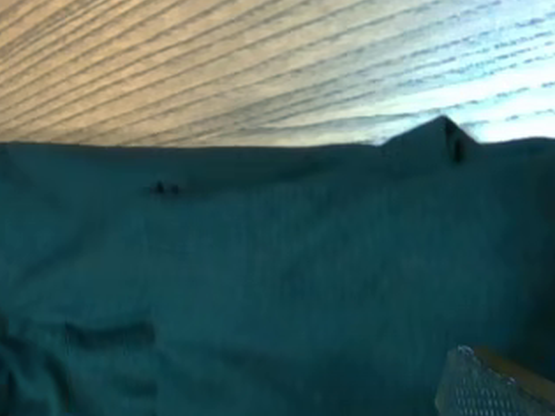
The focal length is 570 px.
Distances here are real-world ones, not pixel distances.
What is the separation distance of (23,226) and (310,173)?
0.147 m

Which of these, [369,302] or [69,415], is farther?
[69,415]

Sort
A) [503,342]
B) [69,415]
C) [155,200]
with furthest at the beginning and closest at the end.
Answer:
[69,415] > [155,200] > [503,342]

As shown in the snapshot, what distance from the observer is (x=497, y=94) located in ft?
0.669

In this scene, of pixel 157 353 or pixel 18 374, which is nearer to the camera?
pixel 157 353

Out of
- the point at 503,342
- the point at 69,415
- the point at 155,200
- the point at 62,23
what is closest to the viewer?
the point at 503,342

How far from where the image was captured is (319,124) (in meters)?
0.229

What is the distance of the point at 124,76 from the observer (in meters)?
0.269

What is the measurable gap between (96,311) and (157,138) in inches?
3.34

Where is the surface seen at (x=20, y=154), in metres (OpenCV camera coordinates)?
(-0.133, -0.027, 0.278)

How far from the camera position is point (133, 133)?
266 mm

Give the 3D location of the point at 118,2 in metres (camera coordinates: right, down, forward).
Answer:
(-0.079, -0.103, 0.271)

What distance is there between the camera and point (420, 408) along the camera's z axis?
0.676 ft

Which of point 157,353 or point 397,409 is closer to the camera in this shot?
point 397,409

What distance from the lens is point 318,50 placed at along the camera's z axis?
229 mm

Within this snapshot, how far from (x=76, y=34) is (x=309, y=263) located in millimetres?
173

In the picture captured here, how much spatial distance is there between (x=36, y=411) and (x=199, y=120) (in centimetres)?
16.4

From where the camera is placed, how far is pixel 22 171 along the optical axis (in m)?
0.273

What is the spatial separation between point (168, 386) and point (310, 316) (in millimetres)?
73

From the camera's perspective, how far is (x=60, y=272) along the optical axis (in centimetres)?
26.3

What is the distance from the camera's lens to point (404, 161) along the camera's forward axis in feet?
0.690

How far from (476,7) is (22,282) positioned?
232mm

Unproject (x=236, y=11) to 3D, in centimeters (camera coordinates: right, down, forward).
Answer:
(-1.8, -8.5, 24.3)
